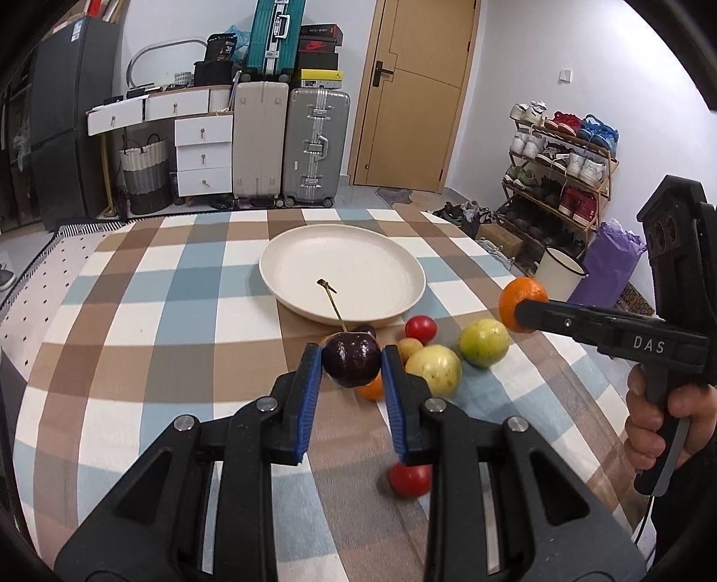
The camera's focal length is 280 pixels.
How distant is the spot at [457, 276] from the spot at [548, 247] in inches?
approx. 47.4 inches
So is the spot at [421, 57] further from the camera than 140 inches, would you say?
no
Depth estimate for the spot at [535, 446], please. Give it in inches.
approx. 2.0 inches
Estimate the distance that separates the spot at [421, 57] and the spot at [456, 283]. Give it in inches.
approx. 92.3 inches
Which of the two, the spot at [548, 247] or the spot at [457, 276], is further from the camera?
the spot at [548, 247]
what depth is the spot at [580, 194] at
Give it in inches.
approx. 44.1 inches
